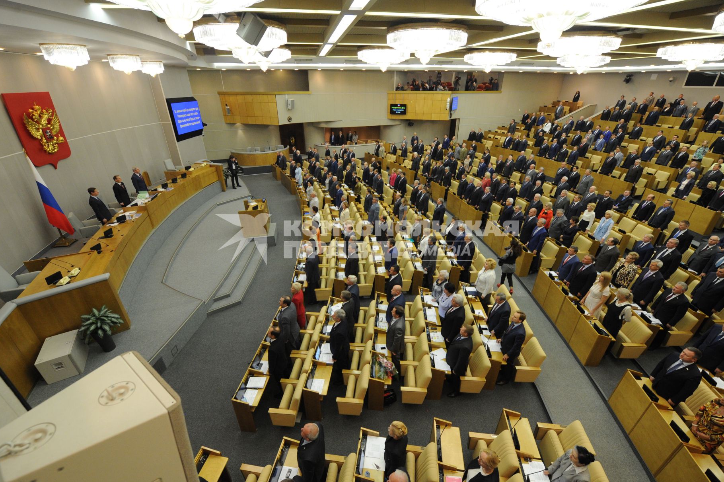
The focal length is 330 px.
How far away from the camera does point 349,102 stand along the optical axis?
18.1 meters

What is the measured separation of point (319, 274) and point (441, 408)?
3680 millimetres

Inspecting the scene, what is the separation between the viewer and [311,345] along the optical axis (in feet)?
17.2

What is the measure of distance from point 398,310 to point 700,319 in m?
4.82

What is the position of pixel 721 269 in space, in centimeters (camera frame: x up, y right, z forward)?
(-44, 559, 505)

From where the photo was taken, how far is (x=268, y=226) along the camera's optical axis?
9.57 m

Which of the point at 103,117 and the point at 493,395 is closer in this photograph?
the point at 493,395

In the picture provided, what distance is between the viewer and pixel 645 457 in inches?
153

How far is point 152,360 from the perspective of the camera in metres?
5.15

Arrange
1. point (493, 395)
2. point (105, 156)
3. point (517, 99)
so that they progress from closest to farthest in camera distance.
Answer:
point (493, 395) < point (105, 156) < point (517, 99)

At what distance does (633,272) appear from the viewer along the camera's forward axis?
19.3 ft

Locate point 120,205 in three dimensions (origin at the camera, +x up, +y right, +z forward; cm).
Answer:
(100, -673, 927)

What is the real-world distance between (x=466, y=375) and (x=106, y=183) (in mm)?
10401

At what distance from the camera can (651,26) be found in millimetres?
5500

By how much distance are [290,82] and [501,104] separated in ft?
41.7

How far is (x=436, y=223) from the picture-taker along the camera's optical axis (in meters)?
8.93

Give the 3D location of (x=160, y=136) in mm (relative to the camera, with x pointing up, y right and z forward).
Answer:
(3931, -7567, 12505)

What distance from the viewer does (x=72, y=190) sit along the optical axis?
26.2 feet

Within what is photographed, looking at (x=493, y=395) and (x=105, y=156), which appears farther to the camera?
(x=105, y=156)

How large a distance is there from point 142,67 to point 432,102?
1358cm

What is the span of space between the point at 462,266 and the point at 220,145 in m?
15.2

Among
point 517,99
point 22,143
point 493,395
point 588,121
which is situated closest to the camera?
point 493,395
